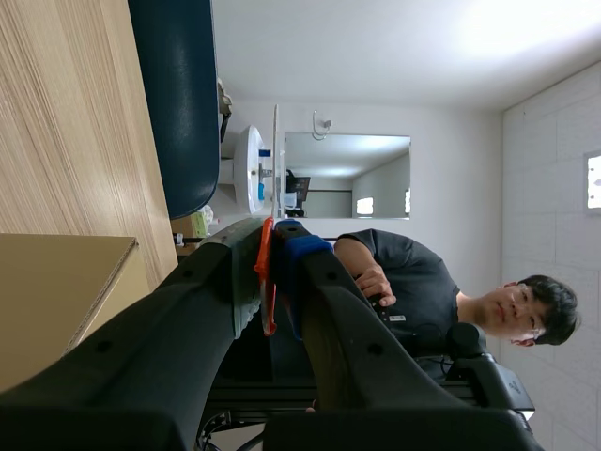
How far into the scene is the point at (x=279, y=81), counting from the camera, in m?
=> About 2.271 m.
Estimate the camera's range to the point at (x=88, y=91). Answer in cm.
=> About 32.9 cm.
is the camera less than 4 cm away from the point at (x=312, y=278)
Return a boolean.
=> False
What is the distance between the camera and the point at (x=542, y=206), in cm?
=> About 222.9 cm.
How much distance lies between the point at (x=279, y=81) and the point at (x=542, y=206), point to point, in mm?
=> About 1790 mm.
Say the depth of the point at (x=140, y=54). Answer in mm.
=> About 459 mm.
